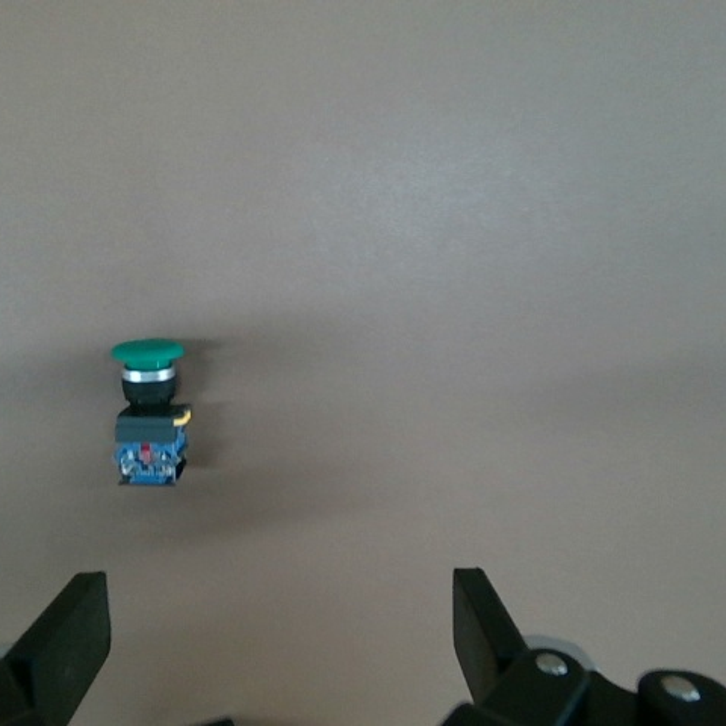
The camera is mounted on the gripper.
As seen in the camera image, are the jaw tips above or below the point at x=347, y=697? Above
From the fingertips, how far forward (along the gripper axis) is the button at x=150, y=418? 15.8 centimetres
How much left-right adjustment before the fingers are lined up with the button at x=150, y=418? Left 8.0 centimetres
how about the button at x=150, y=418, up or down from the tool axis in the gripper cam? Up
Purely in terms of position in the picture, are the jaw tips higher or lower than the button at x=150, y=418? Lower
